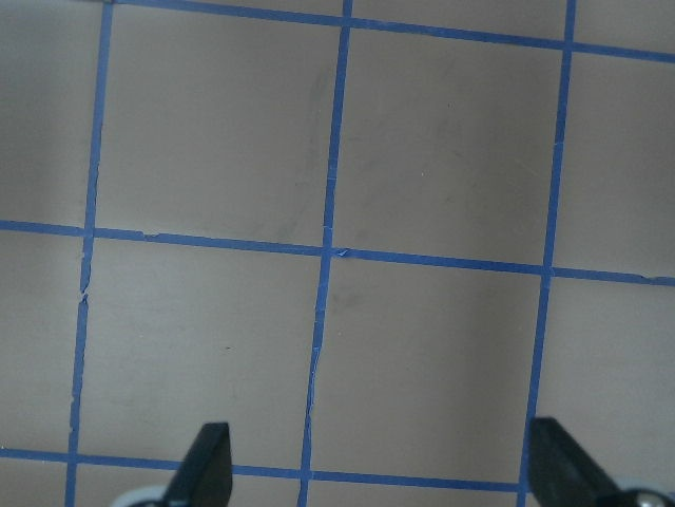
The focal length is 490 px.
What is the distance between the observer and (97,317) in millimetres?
505

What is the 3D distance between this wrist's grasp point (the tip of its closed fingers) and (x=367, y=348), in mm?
361

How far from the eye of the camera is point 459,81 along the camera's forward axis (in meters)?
0.51

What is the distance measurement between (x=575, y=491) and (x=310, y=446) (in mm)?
439

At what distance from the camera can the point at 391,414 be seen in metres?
0.52

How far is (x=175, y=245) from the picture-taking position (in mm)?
505

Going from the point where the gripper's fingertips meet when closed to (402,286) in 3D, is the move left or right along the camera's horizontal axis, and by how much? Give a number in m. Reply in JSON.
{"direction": "right", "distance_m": 0.055}

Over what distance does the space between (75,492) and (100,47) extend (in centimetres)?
46.2

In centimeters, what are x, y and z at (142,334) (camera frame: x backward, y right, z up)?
(-50.8, -20.3, -8.2)

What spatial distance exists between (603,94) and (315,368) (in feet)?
1.38

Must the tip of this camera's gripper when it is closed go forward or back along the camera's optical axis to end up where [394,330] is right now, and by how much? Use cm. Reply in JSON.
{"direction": "forward", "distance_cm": 35.9}

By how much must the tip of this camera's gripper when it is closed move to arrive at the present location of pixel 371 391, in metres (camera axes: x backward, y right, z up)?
(-0.360, 0.023, -0.087)

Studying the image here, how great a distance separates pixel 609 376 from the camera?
1.743 ft

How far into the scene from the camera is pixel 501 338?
524 millimetres

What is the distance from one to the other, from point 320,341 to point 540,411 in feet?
0.82

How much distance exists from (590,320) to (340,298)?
0.890 ft

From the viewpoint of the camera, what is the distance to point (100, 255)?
502mm

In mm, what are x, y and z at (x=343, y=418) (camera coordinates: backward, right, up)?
(-521, 5, -174)

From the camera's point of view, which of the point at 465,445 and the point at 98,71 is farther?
the point at 465,445

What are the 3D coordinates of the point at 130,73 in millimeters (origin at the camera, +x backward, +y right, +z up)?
(-495, -211, 184)

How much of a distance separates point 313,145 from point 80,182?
9.46 inches

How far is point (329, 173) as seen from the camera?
0.51m

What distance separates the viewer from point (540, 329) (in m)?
0.53
